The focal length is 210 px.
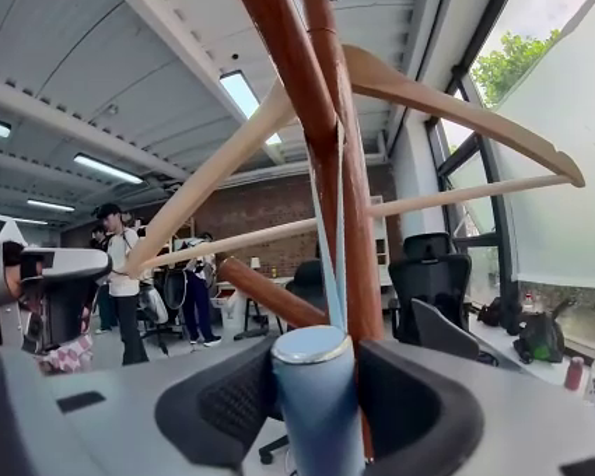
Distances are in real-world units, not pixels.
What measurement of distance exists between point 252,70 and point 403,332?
2639mm

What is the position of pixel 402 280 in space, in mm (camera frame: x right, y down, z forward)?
(672, 280, 1253)

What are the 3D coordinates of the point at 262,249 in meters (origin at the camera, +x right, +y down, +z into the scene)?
(-0.633, 0.217, 3.812)

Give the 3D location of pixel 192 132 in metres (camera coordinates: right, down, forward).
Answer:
(-1.518, -1.489, 2.699)

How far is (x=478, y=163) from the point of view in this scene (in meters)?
1.45

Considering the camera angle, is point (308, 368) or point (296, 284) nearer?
point (308, 368)

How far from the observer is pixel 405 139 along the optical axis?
2.37m

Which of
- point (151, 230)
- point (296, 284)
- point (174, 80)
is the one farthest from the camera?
point (174, 80)

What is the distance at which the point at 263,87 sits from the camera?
2010 millimetres

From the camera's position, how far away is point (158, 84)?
1.73m

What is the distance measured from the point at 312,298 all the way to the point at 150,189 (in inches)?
171.88

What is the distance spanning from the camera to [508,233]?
110.6 centimetres

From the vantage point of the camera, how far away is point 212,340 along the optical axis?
8.702 ft

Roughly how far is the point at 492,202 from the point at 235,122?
2.99 metres

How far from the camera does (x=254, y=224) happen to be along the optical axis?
388.2 cm

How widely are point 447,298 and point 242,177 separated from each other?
3.44m

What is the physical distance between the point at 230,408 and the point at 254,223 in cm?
390.9

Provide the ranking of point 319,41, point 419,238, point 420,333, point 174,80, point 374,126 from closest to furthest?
point 319,41 → point 420,333 → point 419,238 → point 174,80 → point 374,126

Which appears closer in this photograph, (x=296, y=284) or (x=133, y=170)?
(x=296, y=284)

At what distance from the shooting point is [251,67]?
1.72m

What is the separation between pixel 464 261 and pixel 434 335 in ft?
1.63

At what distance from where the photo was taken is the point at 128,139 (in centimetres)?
254.1

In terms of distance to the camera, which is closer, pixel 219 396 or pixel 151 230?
pixel 219 396
